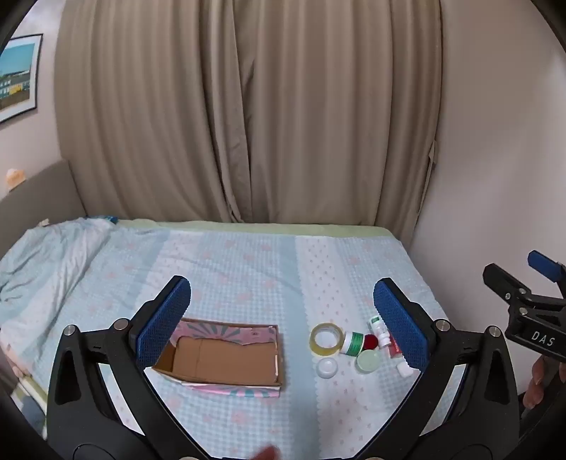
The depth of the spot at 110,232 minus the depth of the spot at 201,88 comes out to 12.4 centimetres.
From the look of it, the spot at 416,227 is 97.0 centimetres from the camera.
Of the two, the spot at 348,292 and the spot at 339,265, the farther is the spot at 339,265.
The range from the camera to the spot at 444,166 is 74.2 centimetres.
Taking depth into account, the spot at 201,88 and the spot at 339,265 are 90.2 centimetres apart.
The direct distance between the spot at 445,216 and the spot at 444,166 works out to 21.9 centimetres.
